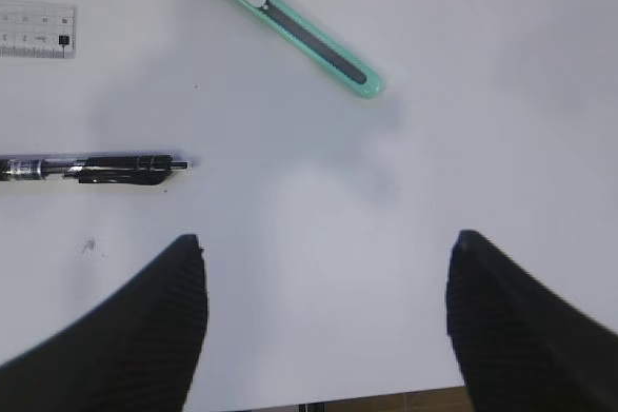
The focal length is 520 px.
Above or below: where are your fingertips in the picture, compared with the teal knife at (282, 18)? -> below
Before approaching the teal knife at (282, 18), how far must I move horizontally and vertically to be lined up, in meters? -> left 0.019 m, up 0.017 m
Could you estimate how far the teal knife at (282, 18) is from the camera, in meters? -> 0.279 m
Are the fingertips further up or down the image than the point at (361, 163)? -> down
